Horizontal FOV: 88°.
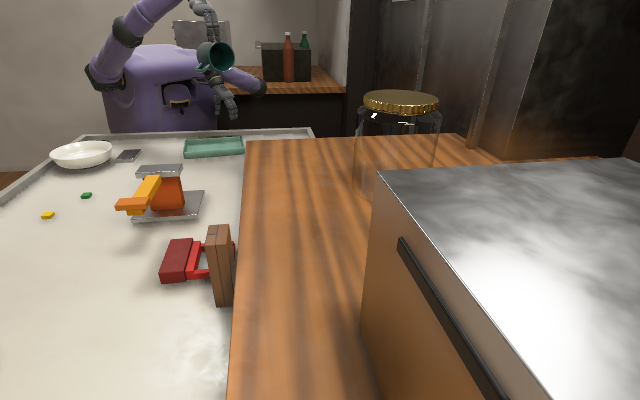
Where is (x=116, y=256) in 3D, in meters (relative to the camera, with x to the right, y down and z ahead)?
(-0.443, 0.123, 0.717)

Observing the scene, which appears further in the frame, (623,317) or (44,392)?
(44,392)

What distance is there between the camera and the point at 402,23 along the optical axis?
158.0cm

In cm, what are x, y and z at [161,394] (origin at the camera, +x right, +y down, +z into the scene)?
(-22.2, 27.2, 46.0)

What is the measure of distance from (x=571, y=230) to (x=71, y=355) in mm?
667

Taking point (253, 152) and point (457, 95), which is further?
point (457, 95)

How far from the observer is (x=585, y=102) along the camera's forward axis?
36.44 inches

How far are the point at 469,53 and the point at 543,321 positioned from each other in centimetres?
113.8

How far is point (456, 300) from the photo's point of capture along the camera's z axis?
20.2 cm

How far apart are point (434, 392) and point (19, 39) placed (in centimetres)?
366.3

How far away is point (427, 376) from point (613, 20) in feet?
3.438

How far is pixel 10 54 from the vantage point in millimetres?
2622

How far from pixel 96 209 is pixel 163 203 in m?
0.204

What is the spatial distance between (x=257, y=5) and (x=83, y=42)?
143.6 cm

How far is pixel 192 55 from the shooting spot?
1532 mm

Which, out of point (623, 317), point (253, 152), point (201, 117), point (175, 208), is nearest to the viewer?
point (623, 317)

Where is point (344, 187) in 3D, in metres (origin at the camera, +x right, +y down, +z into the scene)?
(0.060, -0.031, 0.806)

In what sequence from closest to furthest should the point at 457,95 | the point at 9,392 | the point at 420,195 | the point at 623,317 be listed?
the point at 623,317
the point at 420,195
the point at 9,392
the point at 457,95

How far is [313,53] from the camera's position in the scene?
9.814 feet

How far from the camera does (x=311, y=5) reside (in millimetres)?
2805

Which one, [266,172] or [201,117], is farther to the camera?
[201,117]

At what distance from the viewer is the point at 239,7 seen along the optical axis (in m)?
2.725

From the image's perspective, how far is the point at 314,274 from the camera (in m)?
0.534
